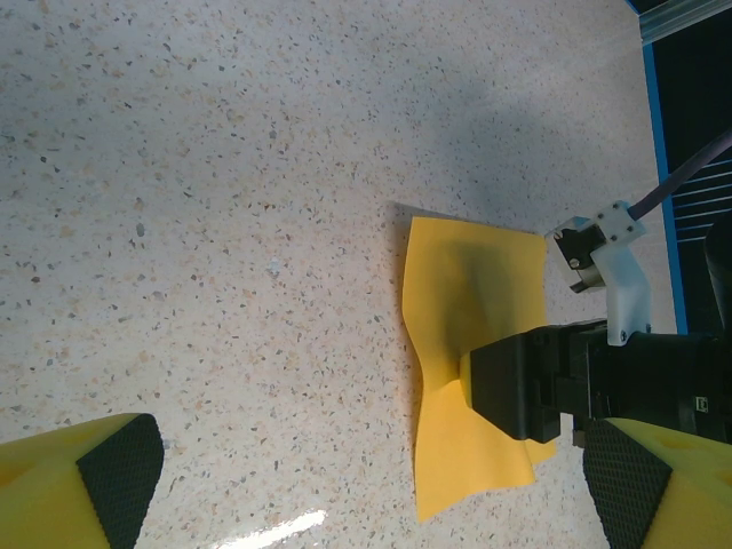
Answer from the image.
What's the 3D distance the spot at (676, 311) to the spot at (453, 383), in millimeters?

553 mm

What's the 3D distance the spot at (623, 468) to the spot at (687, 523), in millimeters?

15 mm

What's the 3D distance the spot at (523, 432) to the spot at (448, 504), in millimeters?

83 mm

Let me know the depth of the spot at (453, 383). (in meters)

0.302 m

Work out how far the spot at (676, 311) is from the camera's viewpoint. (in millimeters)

670 mm

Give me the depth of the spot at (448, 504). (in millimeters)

288 mm

